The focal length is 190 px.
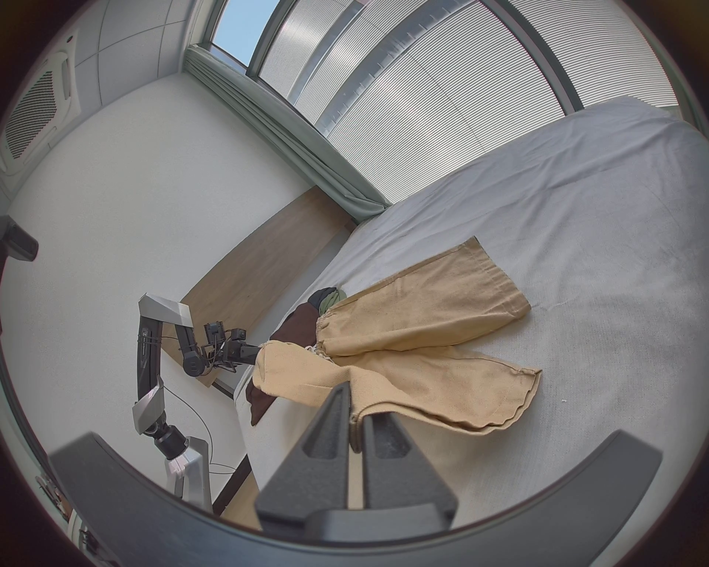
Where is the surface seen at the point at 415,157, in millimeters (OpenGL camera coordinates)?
(388, 791, -1027)

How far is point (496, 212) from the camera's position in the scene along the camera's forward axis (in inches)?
14.63

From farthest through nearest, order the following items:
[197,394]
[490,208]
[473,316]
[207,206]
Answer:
1. [207,206]
2. [197,394]
3. [490,208]
4. [473,316]

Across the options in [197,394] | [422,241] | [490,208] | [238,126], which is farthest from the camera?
[238,126]

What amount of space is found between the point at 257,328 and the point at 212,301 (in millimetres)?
284

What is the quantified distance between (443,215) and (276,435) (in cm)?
77.5

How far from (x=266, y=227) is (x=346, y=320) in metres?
0.95

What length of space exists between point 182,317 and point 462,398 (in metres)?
0.64

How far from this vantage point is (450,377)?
21.2 centimetres

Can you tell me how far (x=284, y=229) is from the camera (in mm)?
1191

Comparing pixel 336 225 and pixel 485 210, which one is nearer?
pixel 485 210

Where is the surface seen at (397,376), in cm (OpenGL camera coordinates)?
(6.5, -13.6, -26.2)

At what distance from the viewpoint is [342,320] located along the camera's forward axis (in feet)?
1.59

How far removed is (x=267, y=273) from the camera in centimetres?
107.0

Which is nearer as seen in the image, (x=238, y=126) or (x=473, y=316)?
(x=473, y=316)

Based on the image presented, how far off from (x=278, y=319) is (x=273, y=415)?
684mm

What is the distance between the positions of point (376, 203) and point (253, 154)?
99.6cm

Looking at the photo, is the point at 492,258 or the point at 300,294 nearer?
the point at 492,258

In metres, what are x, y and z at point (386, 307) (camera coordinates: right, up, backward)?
(0.069, -0.049, -0.399)

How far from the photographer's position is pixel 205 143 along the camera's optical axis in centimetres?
95.1

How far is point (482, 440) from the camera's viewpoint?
0.434ft

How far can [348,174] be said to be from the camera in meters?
1.22

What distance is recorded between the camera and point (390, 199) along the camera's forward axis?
1.30 metres
